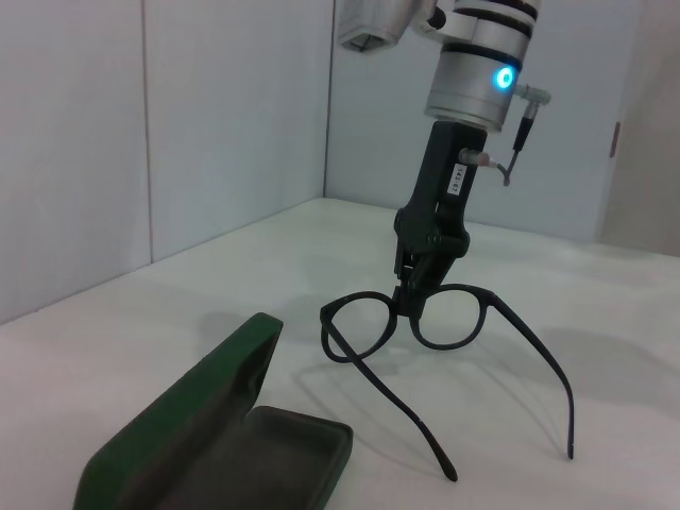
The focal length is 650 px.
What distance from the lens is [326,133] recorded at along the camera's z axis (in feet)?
3.127

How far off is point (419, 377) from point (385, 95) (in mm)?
528

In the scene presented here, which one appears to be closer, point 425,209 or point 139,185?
point 425,209

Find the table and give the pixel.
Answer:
(255, 282)

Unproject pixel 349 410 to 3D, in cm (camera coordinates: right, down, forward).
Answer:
(1.1, 10.0, 42.5)

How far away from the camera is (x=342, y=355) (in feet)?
1.639

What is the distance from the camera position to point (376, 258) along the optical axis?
72.3 cm

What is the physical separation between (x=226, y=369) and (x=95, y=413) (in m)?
0.138

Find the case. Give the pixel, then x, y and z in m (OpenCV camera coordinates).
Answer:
[203,425], at (-0.061, 0.079, 0.305)

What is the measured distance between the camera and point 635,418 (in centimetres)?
43.9

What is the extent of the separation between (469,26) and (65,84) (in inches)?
12.37

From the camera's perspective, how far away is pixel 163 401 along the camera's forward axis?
0.916 feet

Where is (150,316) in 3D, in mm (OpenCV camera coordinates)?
(-152, 49, 542)

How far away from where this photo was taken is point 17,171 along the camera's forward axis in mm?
489

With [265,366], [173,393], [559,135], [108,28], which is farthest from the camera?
[559,135]

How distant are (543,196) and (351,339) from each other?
17.31 inches

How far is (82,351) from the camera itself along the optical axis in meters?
0.479

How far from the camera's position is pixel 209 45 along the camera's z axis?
26.08 inches

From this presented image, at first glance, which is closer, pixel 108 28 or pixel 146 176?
pixel 108 28

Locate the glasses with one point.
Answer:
(500,308)
